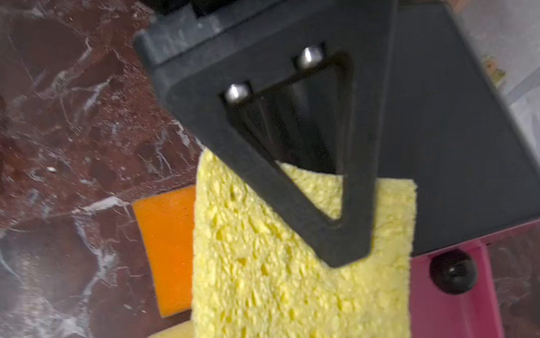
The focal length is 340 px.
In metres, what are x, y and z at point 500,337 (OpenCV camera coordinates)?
(0.211, 0.143, 0.294)

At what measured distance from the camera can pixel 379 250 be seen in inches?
4.67

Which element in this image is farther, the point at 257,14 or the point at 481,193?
the point at 481,193

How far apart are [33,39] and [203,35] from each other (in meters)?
0.458

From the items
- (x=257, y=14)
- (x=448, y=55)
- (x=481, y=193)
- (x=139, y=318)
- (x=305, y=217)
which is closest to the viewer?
(x=257, y=14)

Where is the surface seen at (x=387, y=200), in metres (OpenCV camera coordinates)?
(0.043, 0.011, 0.125)

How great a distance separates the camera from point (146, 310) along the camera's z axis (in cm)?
32.5

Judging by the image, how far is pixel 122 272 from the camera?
337 millimetres

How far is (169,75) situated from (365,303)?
0.086 metres

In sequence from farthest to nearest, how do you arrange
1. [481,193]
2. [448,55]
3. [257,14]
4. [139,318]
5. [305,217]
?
[139,318] → [448,55] → [481,193] → [305,217] → [257,14]

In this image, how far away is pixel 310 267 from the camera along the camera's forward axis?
0.358 feet

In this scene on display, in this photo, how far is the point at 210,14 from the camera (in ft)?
0.298

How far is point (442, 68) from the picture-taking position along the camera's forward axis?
10.83 inches

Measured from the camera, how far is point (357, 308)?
0.106 meters

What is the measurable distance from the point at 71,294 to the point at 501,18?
2.323 ft

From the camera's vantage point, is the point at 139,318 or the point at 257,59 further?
the point at 139,318

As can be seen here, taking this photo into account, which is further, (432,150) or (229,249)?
(432,150)

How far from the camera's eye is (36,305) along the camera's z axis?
310mm

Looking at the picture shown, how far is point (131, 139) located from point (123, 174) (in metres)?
0.042

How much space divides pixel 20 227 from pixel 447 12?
0.433 meters

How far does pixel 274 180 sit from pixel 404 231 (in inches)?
2.09

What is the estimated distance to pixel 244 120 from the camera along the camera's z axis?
0.348ft

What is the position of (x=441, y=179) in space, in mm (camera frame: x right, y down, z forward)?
(113, 7, 228)
